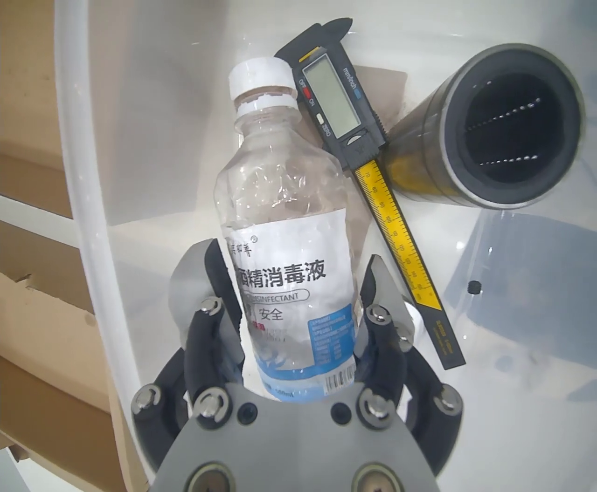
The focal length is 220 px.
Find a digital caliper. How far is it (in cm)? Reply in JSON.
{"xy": [354, 153], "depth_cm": 12.1}
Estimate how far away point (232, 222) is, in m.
0.093
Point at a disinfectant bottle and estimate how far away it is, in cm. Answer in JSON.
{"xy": [280, 185], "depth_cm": 8.6}
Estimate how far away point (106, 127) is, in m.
0.154
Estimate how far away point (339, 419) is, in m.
0.060
